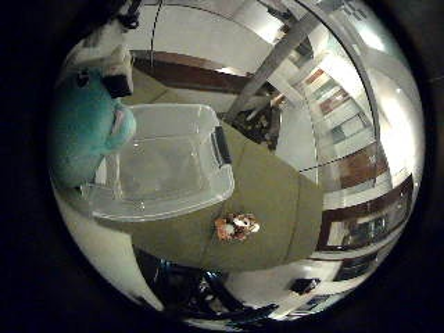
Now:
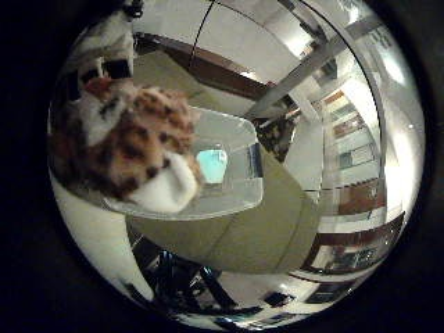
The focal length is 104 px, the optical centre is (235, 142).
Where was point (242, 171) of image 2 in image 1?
[210, 162]
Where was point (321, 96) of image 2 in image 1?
[301, 77]
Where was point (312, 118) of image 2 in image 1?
[296, 100]
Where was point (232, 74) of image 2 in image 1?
[210, 72]
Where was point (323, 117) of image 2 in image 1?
[307, 97]
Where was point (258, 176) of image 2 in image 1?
[225, 163]
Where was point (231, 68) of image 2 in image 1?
[207, 67]
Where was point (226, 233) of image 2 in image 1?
[216, 232]
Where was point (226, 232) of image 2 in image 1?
[215, 231]
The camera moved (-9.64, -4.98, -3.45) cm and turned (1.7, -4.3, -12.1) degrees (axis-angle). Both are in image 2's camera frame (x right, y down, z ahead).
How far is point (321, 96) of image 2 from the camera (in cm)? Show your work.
Match in image 1: (301, 77)
Lens distortion: too large to triangulate
Depth ≈ 416.5 cm
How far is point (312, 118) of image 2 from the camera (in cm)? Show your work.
Match in image 1: (296, 100)
Lens distortion: too large to triangulate
Depth ≈ 432.0 cm
